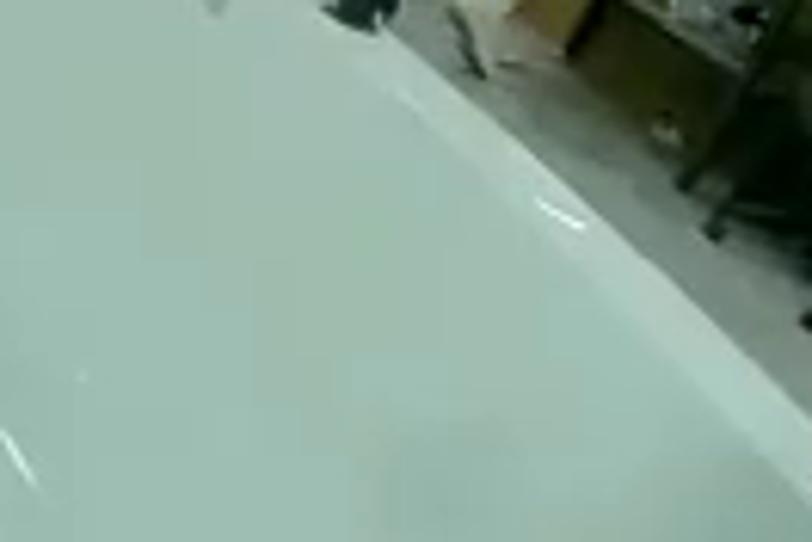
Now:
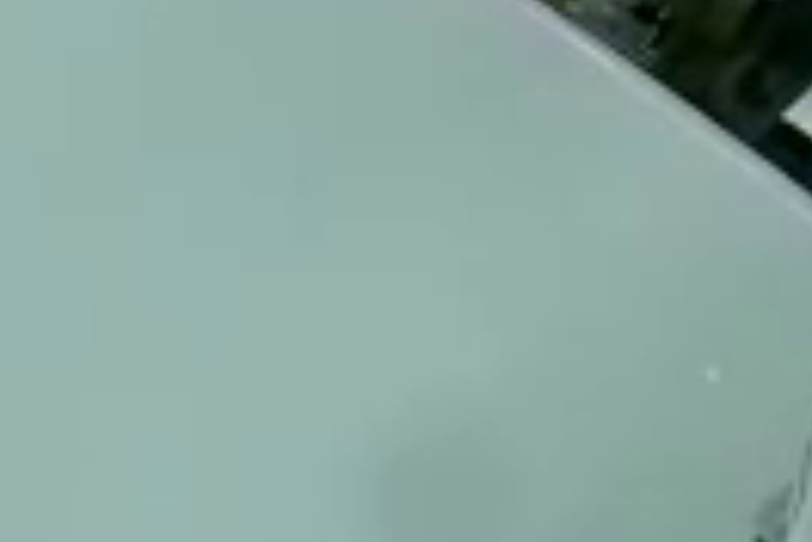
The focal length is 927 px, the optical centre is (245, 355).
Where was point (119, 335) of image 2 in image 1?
[165, 366]
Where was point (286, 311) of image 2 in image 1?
[277, 353]
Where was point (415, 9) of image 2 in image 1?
[365, 123]
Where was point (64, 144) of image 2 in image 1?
[126, 211]
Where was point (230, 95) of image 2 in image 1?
[241, 182]
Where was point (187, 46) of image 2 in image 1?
[212, 139]
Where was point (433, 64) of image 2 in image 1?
[376, 168]
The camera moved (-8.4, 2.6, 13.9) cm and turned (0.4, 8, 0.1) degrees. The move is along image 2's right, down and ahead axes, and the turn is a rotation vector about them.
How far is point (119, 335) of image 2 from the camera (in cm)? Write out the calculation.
Same point in image 1: (165, 366)
Lens distortion: small
Without the rotation = (165, 366) rotated by (-0.4, -8, -0.1) degrees = (32, 373)
Parallax in x = 32 - 119 = -87 px
Pixels from centre = 32 - 245 = -213 px
Depth = (focal length · move right - pixels from centre · move ahead) / parallax = (927 · (-8.4) - (-213) · 13.9) / (-87) = (-7786.8 - (-2960.7)) / (-87) = -4826.1 / (-87) = 55.5 cm
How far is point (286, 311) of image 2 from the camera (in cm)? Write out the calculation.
Same point in image 1: (277, 353)
Lens distortion: small
Without the rotation = (277, 353) rotated by (-0.4, -8, -0.1) degrees = (147, 360)
Parallax in x = 147 - 286 = -139 px
Pixels from centre = 147 - 245 = -98 px
Depth = (focal length · move right - pixels from centre · move ahead) / parallax = (927 · (-8.4) - (-98) · 13.9) / (-139) = (-7786.8 - (-1362.2)) / (-139) = -6424.6 / (-139) = 46.2 cm
